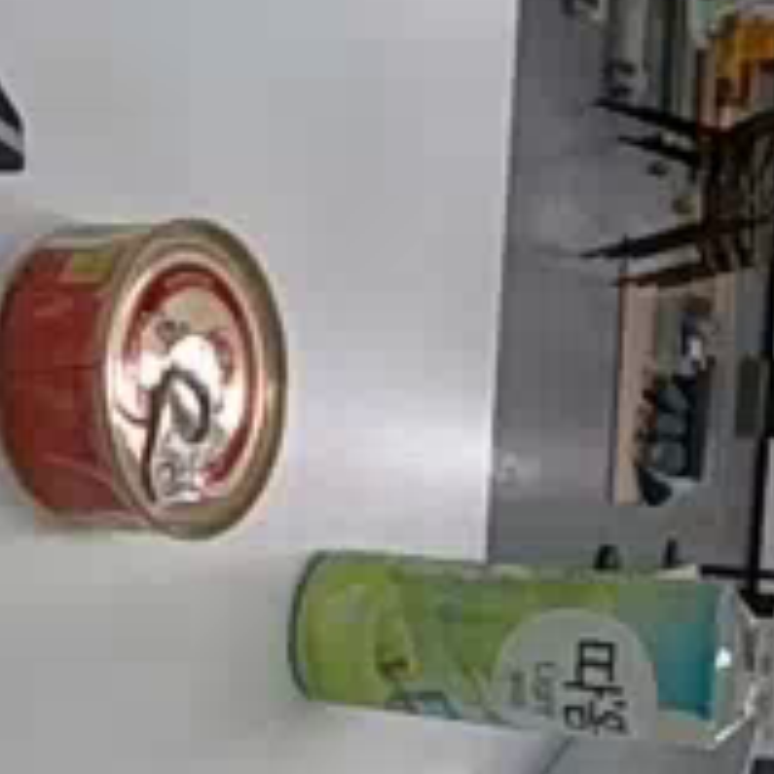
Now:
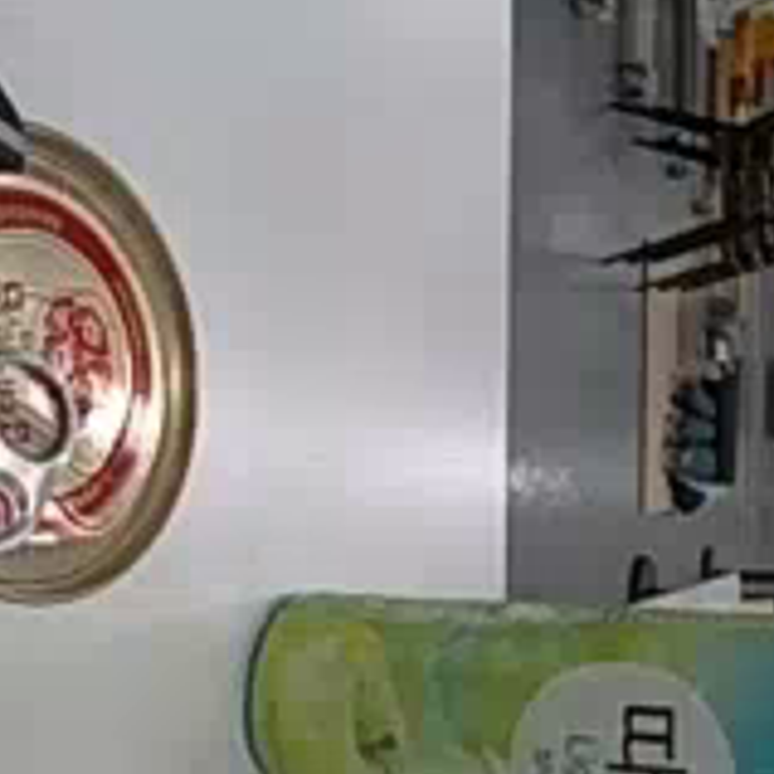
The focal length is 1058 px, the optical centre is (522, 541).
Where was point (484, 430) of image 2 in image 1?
[475, 421]
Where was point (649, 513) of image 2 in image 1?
[618, 503]
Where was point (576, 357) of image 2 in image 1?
[553, 349]
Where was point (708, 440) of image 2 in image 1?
[678, 435]
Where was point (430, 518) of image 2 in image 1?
[430, 497]
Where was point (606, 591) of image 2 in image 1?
[572, 563]
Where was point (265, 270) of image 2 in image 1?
[318, 298]
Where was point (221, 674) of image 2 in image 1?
[275, 607]
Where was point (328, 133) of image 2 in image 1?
[368, 188]
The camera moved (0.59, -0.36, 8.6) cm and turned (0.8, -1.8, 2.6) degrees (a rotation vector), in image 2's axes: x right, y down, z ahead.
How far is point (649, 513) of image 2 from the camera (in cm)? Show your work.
In image 1: (618, 503)
Lens distortion: small
Corrected for the turn = (618, 503) rotated by (-0.8, 1.8, -2.6) degrees = (650, 513)
Disparity in x = 650 - 649 = 1 px, too small to triangulate
Depth ≈ 454.6 cm
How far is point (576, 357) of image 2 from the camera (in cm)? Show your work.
In image 1: (553, 349)
Lens distortion: small
Corrected for the turn = (553, 349) rotated by (-0.8, 1.8, -2.6) degrees = (578, 362)
Disparity in y = 362 - 357 = 5 px, too small to triangulate
Depth ≈ 356.1 cm
